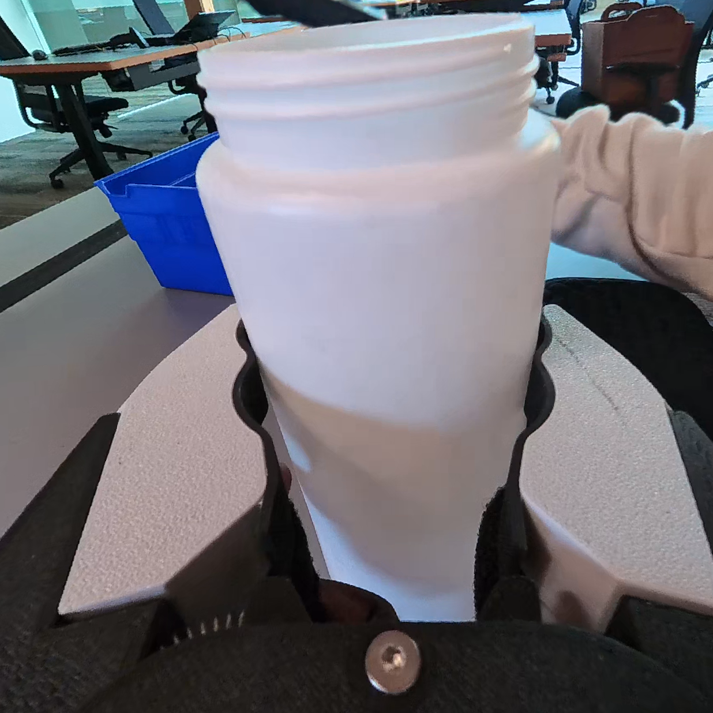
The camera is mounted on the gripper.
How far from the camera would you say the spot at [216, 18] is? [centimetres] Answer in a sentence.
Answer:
In camera coordinates, the spot at [216, 18] has a depth of 247.8 cm.
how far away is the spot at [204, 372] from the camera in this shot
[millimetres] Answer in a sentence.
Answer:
From the lens, the spot at [204, 372] is about 101 mm away.
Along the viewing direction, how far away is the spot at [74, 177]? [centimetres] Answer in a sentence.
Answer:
The camera sees the spot at [74, 177] at a depth of 337.7 cm.
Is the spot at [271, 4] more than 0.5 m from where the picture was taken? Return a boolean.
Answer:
False
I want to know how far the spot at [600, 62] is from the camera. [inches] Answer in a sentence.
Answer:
Along the camera's viewing axis, the spot at [600, 62] is 66.4 in out.
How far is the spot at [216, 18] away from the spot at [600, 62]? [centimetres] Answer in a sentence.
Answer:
Measured point to point, the spot at [216, 18] and the spot at [600, 62] are 196.5 cm apart.
